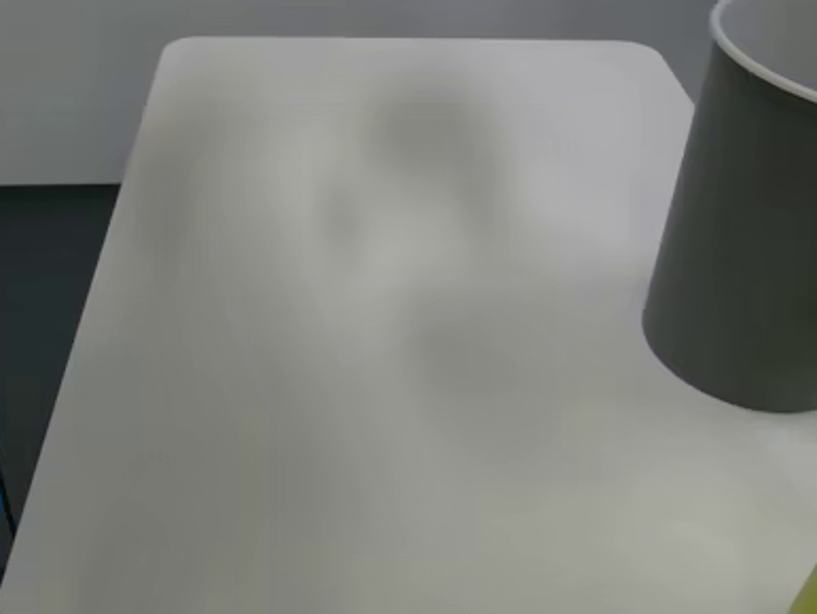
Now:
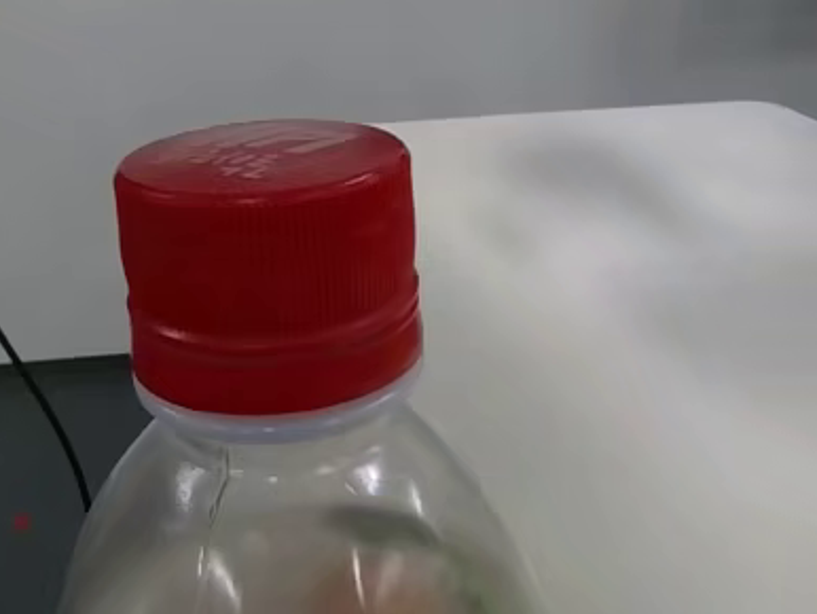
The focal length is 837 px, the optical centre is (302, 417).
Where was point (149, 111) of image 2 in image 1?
out of view
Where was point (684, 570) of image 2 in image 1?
[336, 586]
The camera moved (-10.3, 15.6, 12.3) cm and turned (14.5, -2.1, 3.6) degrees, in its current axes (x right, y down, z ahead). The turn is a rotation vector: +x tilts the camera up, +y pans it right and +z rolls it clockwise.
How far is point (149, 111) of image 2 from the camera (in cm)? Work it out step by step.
In image 1: out of view, so can't triangulate
Estimated depth ≈ 181.3 cm
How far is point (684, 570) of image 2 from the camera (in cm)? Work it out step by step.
In image 1: (336, 586)
Lens distortion: small
With the camera's turn undone = (336, 586) rotated by (-14.5, 2.1, -3.6) degrees = (390, 820)
Disparity in x = 390 - 684 = -294 px
Pixels from centre = 390 - 302 = 88 px
Depth = (focal length * move right - pixels from centre * move ahead) / disparity = (837 * (-10.3) - 88 * 12.3) / (-294) = (-8621.1 - 1082.4) / (-294) = -9703.5 / (-294) = 33.0 cm
